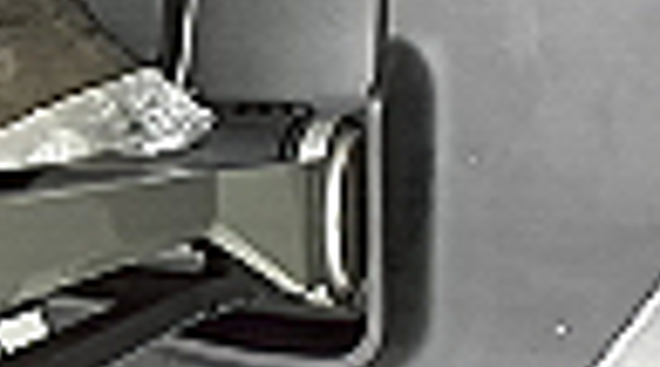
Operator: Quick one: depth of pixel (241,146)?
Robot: Around 35.9 centimeters.
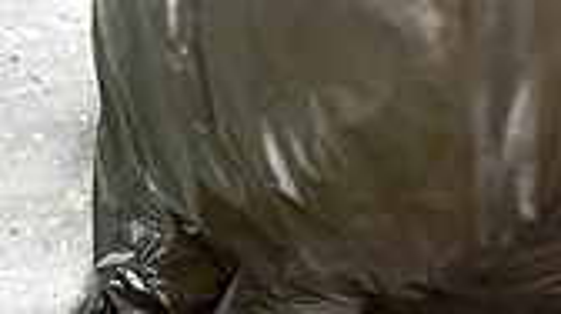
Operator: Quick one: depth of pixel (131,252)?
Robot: Around 16.9 centimeters.
